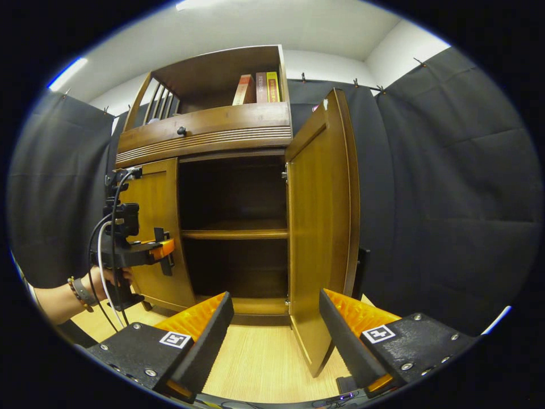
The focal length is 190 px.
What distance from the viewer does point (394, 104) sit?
0.82m

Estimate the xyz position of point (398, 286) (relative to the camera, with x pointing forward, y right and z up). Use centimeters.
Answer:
(83.4, 81.4, -58.1)

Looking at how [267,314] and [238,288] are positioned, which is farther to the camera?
[238,288]

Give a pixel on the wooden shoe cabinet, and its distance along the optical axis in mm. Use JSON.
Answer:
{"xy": [204, 134], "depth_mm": 435}

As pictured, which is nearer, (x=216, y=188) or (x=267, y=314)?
(x=267, y=314)

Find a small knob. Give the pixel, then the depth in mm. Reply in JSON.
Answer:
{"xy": [181, 130], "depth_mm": 416}

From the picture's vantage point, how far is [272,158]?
1.622ft

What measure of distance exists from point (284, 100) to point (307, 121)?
0.33 meters

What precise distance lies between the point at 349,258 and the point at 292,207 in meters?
0.27

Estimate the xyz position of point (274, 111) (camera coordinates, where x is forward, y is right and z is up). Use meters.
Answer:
(0.429, 0.007, 0.286)

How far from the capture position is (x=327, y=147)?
0.17 meters

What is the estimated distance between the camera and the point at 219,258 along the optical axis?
83.4 centimetres

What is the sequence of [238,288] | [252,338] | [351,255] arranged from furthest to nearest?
[238,288]
[252,338]
[351,255]

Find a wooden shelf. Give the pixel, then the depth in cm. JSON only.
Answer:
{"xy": [234, 232], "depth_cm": 47.8}

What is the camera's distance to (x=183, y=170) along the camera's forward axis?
484mm

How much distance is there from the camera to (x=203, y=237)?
0.45 metres

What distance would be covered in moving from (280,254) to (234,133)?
0.64 metres

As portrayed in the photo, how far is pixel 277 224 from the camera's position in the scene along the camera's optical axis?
1.968 ft

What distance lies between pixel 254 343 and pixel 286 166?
60.0 centimetres

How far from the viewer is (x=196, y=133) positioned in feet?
1.43
